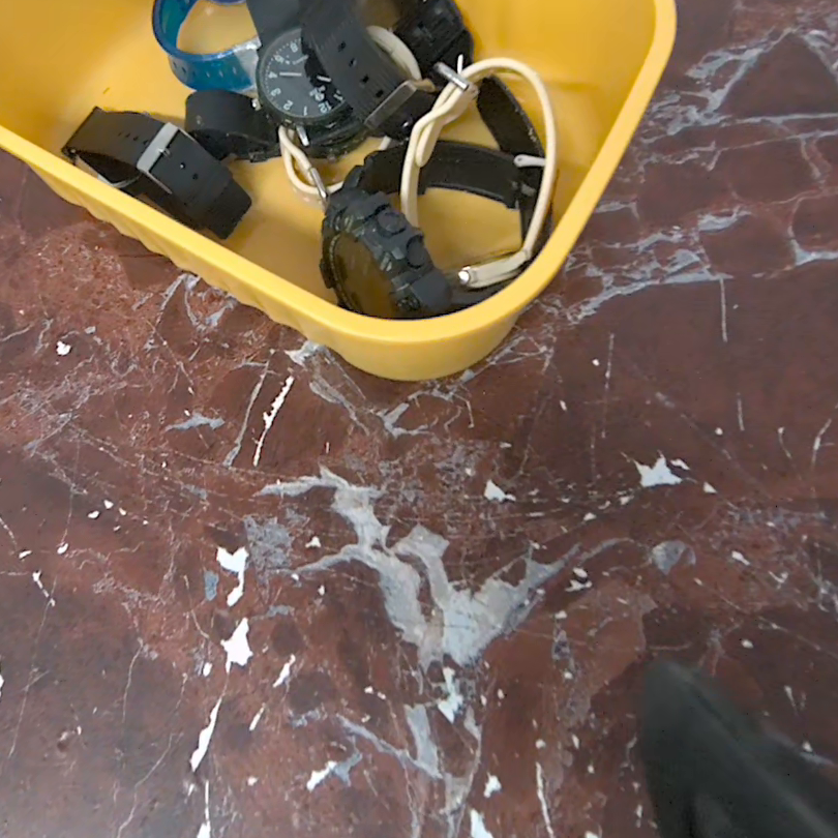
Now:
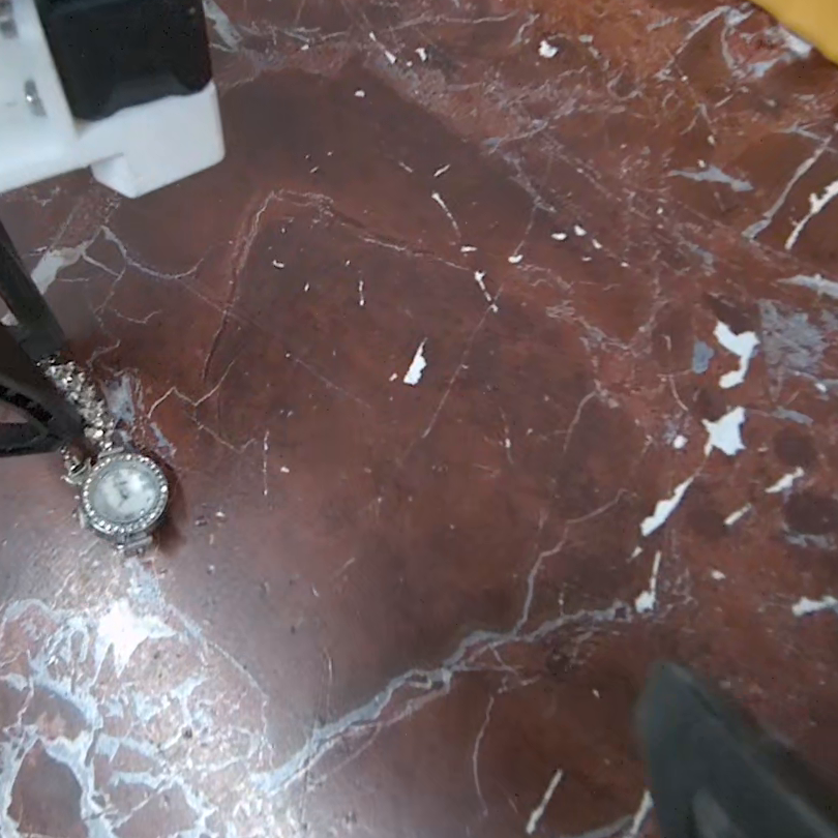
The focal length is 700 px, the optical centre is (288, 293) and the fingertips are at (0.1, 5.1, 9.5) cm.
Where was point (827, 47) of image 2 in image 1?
[240, 300]
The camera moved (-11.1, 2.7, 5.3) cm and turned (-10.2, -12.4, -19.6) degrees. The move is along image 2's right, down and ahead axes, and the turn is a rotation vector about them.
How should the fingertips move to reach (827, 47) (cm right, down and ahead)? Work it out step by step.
Same point in image 1: (240, 300)
Lens distortion: small
Without the rotation = (240, 300) rotated by (10.2, 12.4, 19.6) degrees = (412, 185)
Disparity in x = 412 - 827 = -415 px
Pixels from centre = 412 - 288 = 124 px
Depth = (focal length * move right - pixels from centre * move ahead) / disparity = (700 * (-11.1) - 124 * 5.3) / (-415) = (-7770 - 657.2) / (-415) = -8427.2 / (-415) = 20.3 cm
Right of the camera: about 15.7 cm
Down from the camera: about -6.7 cm
Offset = (right, down, depth) - fingertips = (15.7, -6.7, 20.3) - (0.1, 5.1, 9.5) = (15.6, -11.8, 10.8) cm
Between the fingers? no
